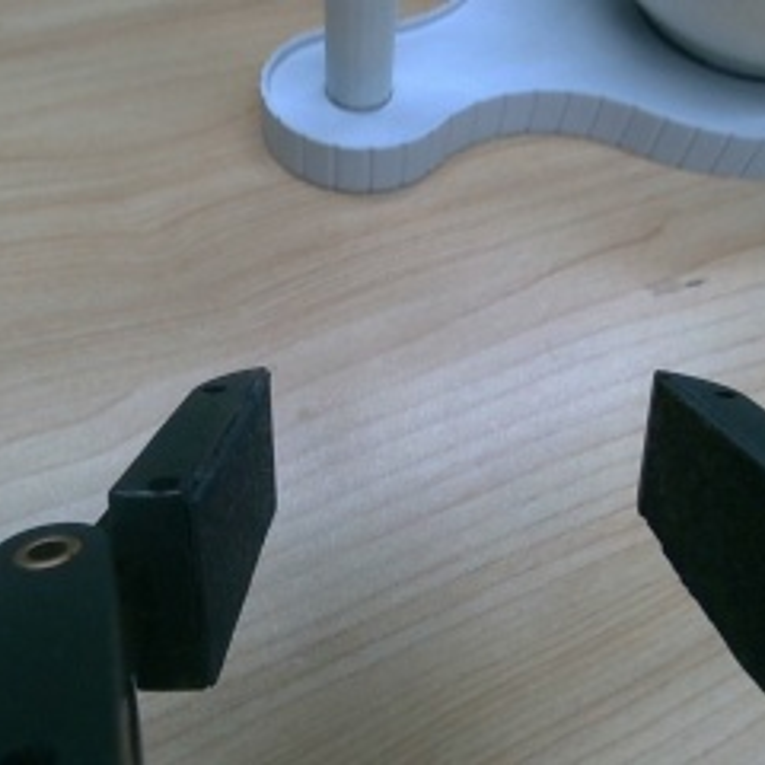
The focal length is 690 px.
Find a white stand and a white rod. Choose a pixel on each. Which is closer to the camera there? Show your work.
White stand: pixel (511, 68), depth ≈ 21.7 cm
White rod: pixel (355, 81), depth ≈ 19.5 cm
Comparison: 19.5 < 21.7
Answer: white rod
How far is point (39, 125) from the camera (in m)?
0.20
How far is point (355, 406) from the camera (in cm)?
16.8
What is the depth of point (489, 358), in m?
0.18
